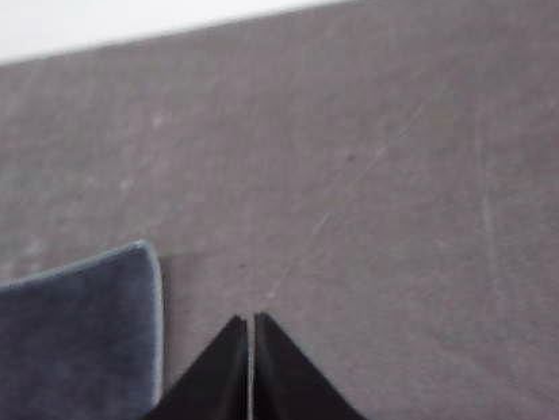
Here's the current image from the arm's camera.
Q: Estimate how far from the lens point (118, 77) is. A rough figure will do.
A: ~64 centimeters
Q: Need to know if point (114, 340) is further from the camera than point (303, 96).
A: No
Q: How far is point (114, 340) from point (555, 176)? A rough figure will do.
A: ~31 centimeters
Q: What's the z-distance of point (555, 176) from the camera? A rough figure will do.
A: ~42 centimeters
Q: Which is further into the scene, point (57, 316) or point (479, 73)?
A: Point (479, 73)
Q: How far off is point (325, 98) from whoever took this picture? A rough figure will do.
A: ~54 centimeters
